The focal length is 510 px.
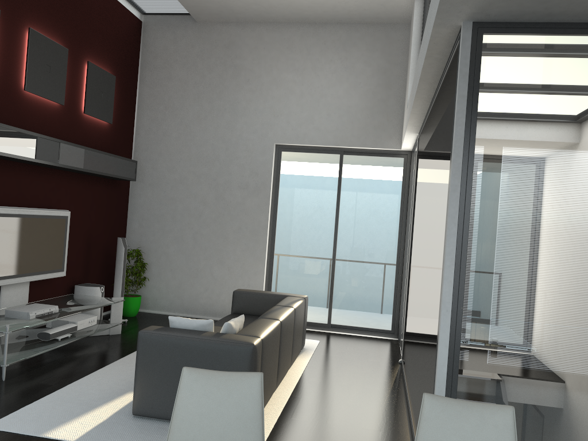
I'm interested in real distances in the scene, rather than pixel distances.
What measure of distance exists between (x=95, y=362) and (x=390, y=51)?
556cm

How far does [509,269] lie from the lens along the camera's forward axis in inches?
106

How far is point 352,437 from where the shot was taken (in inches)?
148

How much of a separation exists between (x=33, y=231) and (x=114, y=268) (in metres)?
2.23

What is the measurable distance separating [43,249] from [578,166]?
5302 mm

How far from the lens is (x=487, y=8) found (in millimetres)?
2565

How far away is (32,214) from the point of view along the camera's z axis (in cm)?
549

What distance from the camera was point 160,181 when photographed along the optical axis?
786 cm

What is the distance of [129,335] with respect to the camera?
250 inches

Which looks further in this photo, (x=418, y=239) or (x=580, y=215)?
(x=418, y=239)

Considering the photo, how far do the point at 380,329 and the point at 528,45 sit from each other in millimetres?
5319

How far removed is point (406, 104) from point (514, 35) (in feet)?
12.0

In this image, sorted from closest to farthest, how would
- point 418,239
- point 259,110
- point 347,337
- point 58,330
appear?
1. point 418,239
2. point 58,330
3. point 347,337
4. point 259,110

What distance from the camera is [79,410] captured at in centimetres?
387

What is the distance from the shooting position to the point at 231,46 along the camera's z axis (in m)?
7.70

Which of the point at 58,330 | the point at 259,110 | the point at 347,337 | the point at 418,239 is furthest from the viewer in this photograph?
the point at 259,110

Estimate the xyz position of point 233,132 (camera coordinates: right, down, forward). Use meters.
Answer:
(-0.91, -1.33, 7.67)

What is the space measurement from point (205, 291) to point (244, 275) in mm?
656

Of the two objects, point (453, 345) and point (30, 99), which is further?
point (30, 99)

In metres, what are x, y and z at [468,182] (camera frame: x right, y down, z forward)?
(0.93, -0.20, 2.72)

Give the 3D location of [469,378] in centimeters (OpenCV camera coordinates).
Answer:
(94, 84, 271)

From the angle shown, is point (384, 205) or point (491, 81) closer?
point (491, 81)

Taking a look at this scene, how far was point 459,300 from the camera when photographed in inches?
107
